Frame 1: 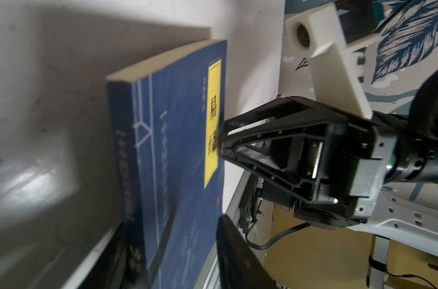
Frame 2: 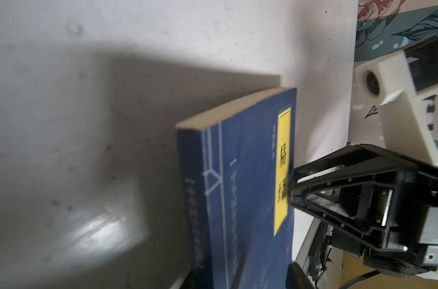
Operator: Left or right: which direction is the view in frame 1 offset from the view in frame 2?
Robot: right
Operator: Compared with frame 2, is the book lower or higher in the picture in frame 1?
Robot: higher
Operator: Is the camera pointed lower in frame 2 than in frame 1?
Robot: no
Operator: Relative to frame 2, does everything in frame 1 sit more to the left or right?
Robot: left
